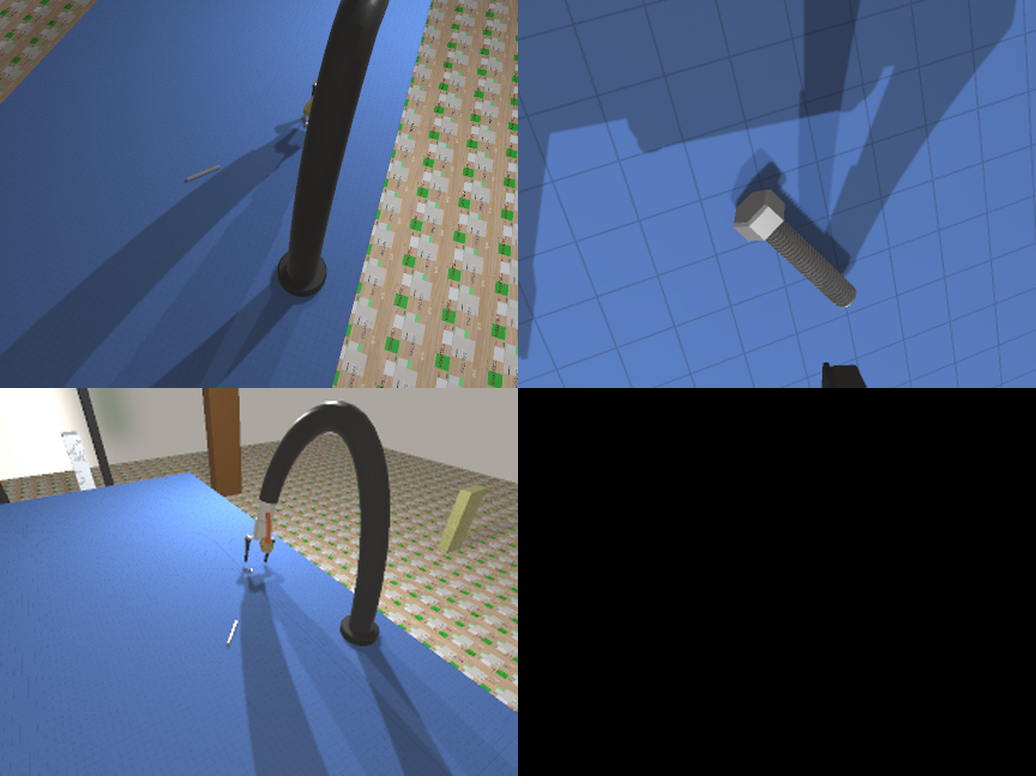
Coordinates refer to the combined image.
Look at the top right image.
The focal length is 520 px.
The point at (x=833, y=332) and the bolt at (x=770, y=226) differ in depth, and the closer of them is the bolt at (x=770, y=226).
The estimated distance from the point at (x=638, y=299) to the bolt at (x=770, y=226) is 3.3 cm.
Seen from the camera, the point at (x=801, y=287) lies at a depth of 12.1 cm.
